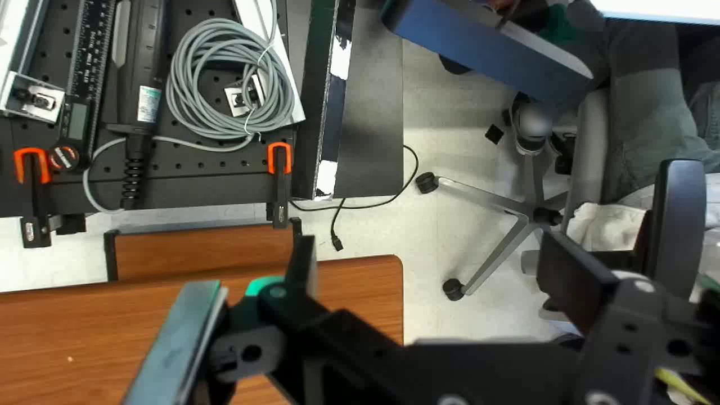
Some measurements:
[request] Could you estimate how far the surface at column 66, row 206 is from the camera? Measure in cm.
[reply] That's 48.2cm.
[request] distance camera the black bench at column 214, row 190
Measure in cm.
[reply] Somewhere near 52.1cm.
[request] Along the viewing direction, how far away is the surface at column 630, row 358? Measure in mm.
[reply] 82mm or so.
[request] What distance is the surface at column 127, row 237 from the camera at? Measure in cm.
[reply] The camera is 111.4cm from the surface at column 127, row 237.
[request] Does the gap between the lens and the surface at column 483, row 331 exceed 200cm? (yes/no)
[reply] no
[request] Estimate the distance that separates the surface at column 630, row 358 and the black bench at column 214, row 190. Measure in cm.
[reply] That's roughly 50.2cm.
